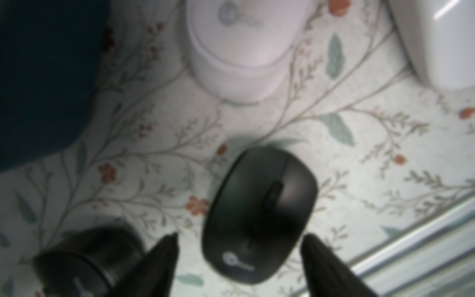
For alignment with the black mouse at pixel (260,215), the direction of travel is right.
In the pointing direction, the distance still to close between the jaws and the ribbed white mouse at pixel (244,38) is 0.02 m.
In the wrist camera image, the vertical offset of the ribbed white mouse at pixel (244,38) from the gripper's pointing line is 0.10 m up.
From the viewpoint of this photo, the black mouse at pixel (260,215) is 0.09 m away.
